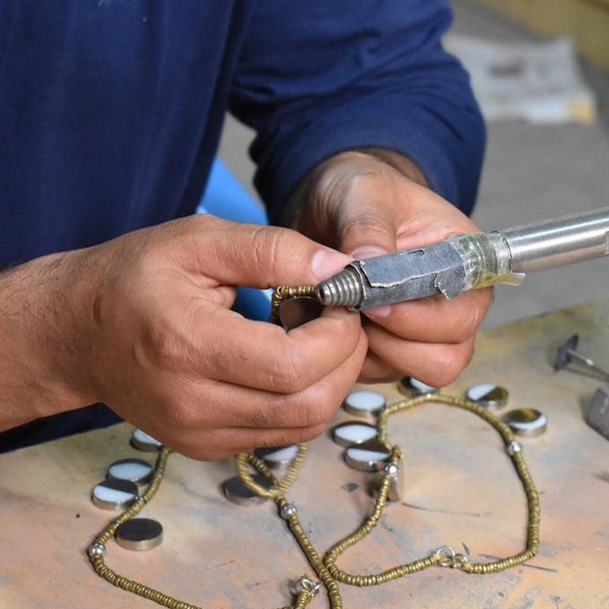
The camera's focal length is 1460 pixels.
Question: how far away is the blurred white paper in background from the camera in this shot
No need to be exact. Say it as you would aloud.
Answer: two hundred fifty-eight centimetres

